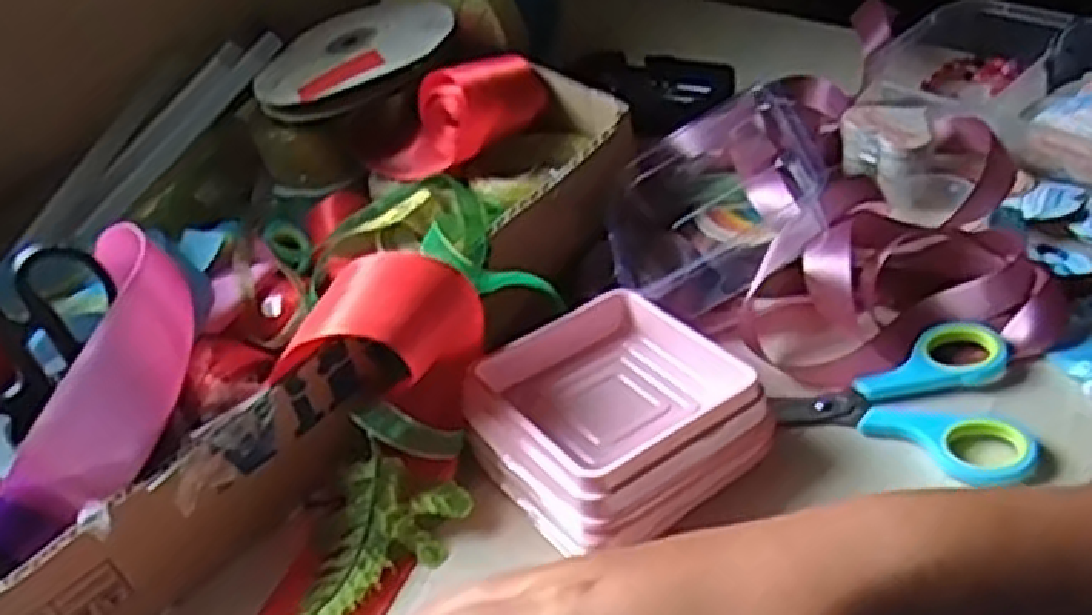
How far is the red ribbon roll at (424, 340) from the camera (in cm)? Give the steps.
Opposite edges: (290, 340), (463, 445)
Physical size: about 7.9 cm
Apparent size = sqrt((463 - 290)^2 + (445 - 340)^2) = 202 px
Focal length: about 1030 px
Depth = focal length * physical size / apparent size = 1030 * 7.9 / 202 = 40.3 cm
